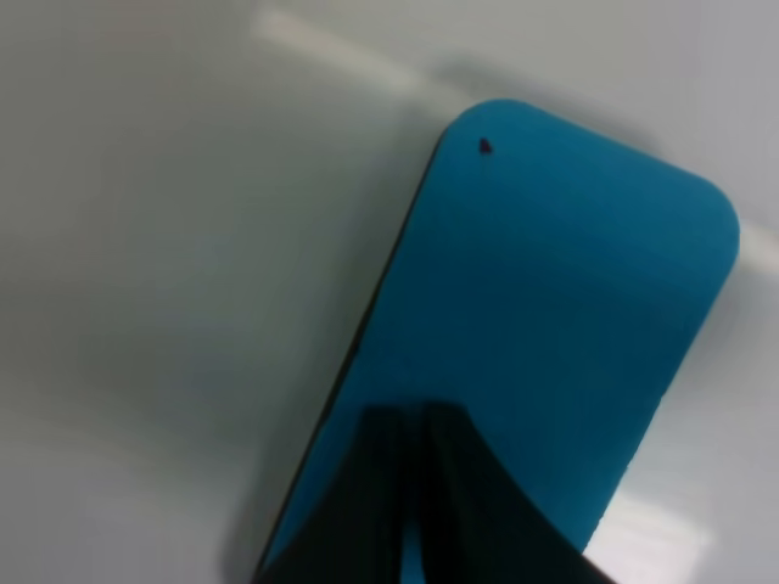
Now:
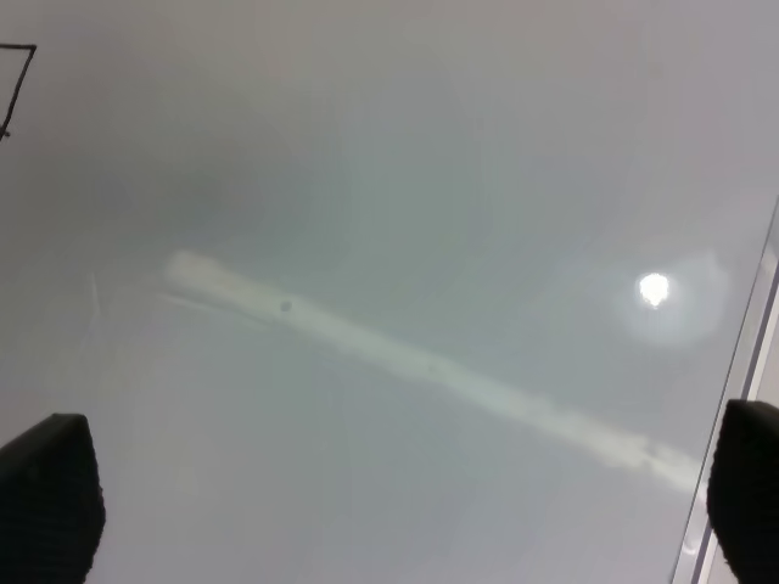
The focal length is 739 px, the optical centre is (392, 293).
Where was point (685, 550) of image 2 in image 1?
out of view
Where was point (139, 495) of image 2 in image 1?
out of view
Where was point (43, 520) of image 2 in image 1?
on the gripper
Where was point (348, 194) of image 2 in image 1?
out of view
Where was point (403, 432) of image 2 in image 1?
out of view
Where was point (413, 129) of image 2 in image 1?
out of view
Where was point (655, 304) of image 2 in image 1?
out of view
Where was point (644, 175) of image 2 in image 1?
out of view
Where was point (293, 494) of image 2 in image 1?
out of view
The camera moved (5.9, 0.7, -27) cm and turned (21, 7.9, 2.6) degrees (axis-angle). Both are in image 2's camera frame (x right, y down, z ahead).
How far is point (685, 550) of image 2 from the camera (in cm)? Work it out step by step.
Match in image 1: out of view, so can't triangulate
Depth ≈ 39.7 cm
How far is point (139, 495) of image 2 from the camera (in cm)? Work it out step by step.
Match in image 1: out of view, so can't triangulate
Depth ≈ 36.5 cm
